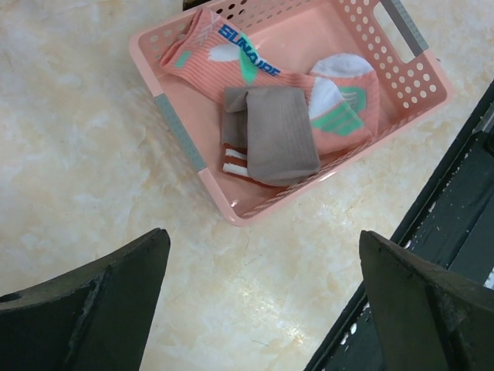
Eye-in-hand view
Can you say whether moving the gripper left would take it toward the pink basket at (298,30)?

no

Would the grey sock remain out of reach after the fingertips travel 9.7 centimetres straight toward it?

yes

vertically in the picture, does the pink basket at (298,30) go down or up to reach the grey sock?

down

